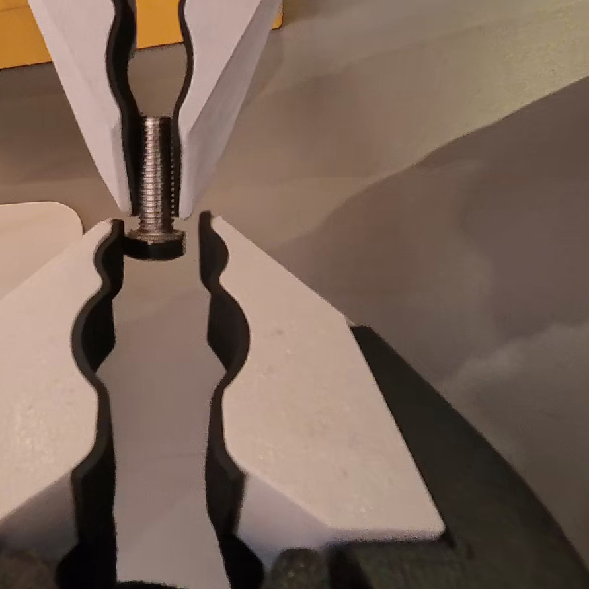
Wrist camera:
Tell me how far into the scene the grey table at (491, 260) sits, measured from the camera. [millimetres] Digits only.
290
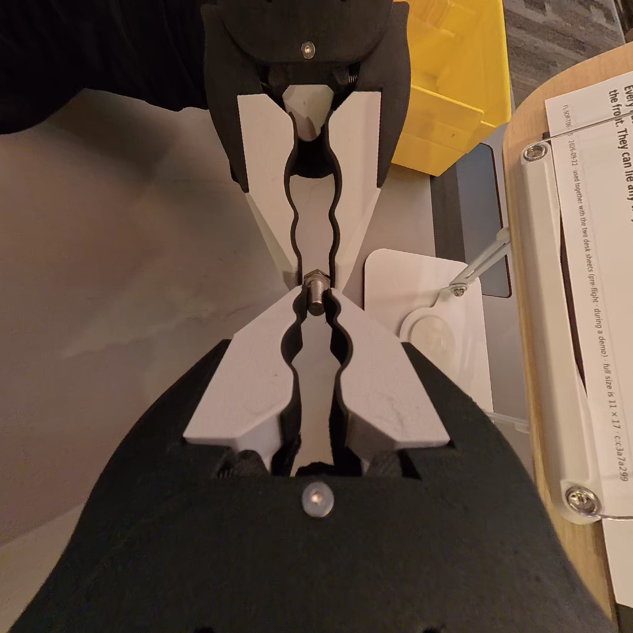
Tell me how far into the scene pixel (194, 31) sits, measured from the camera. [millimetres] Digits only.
172
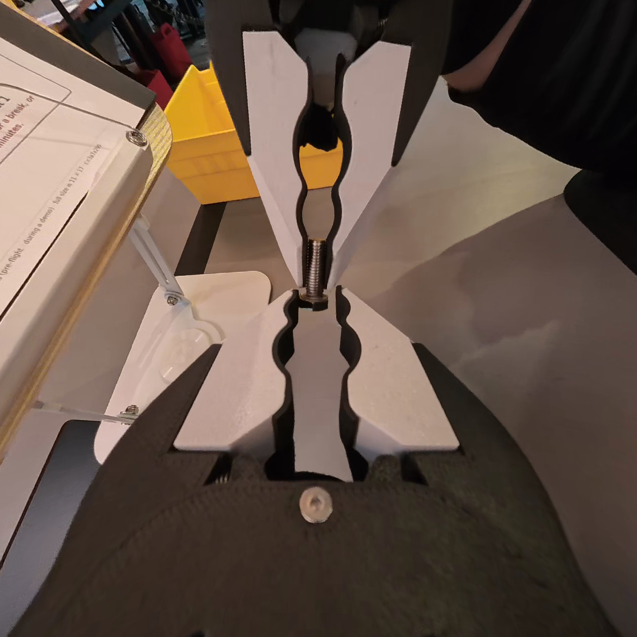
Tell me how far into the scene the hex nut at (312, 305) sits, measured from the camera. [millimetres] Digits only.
140
